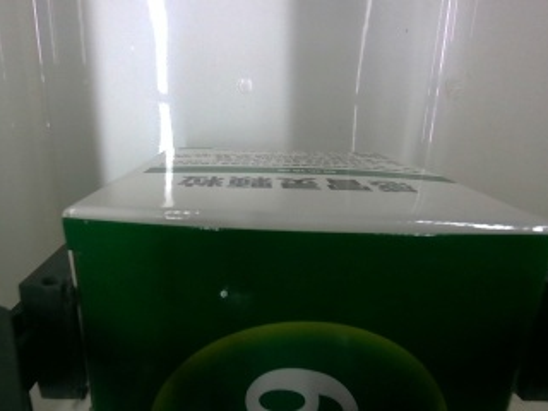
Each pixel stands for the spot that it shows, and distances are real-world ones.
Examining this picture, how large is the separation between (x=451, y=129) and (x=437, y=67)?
0.03m

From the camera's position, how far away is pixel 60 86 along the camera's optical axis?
138 mm

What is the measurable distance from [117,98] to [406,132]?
11.7cm

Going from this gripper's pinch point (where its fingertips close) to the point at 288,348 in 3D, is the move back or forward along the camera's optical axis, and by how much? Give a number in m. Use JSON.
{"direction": "back", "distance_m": 0.057}

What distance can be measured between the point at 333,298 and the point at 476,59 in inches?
5.47

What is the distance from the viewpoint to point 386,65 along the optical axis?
0.15 m

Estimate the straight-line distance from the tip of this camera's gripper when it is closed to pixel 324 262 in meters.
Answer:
0.06

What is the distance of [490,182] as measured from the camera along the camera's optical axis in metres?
0.17

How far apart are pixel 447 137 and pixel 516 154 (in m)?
0.03

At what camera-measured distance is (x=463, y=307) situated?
0.06 meters

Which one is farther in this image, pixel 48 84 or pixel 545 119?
pixel 545 119

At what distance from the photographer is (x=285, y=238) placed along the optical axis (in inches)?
2.06

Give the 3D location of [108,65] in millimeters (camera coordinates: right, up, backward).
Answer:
(-63, 54, -138)

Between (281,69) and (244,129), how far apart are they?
2.7 centimetres

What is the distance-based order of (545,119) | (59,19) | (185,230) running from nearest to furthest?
1. (185,230)
2. (59,19)
3. (545,119)

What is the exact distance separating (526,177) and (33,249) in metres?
0.22

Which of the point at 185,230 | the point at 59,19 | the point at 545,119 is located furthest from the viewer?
the point at 545,119

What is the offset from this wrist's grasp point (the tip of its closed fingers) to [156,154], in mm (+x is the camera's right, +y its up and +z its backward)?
(-50, 27, -36)

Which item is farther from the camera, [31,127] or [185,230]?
[31,127]

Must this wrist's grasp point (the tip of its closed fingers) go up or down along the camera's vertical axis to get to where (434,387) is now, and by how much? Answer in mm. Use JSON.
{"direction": "down", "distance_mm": 22}

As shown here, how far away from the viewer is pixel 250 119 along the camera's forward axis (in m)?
0.15

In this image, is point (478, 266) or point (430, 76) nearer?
point (478, 266)

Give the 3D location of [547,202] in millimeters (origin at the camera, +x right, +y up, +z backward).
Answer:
(120, 1, -171)

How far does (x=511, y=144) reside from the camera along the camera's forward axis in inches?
6.37

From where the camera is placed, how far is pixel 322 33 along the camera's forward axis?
143mm

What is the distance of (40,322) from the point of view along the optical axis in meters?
0.06

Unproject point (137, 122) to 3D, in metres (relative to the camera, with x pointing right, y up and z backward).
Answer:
(-0.054, 0.033, -0.145)
